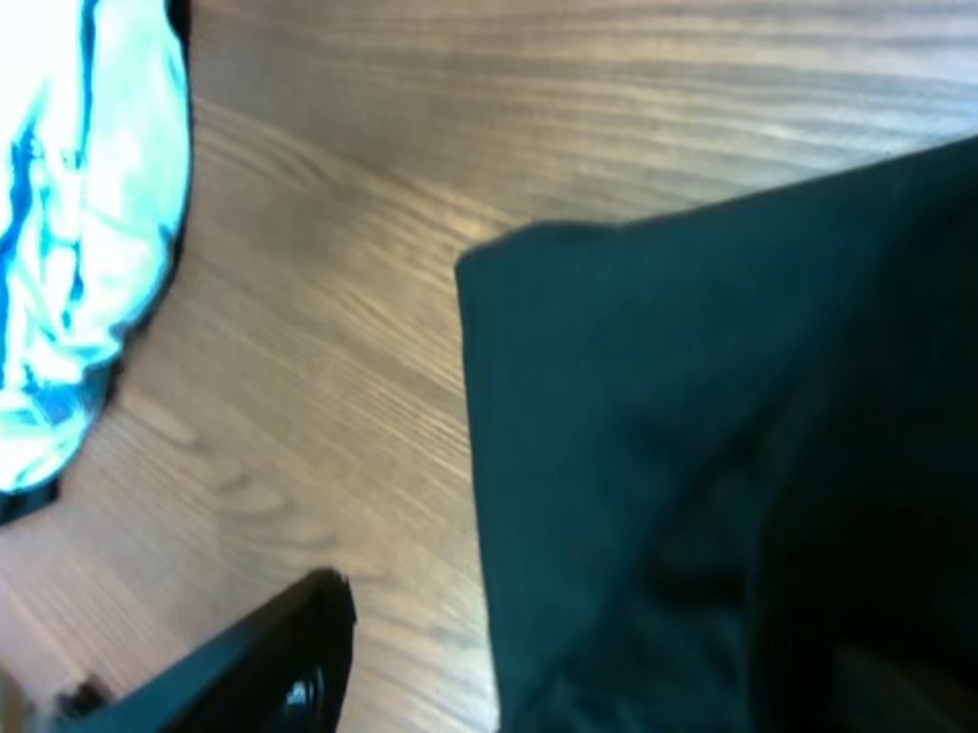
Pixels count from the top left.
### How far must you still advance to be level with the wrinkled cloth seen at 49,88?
10.7 in

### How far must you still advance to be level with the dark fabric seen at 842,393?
3.8 in

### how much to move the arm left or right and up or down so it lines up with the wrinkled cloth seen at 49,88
Left by 9.8 in / up by 2.4 in

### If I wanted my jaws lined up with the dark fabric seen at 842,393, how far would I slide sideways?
Right by 3.2 in

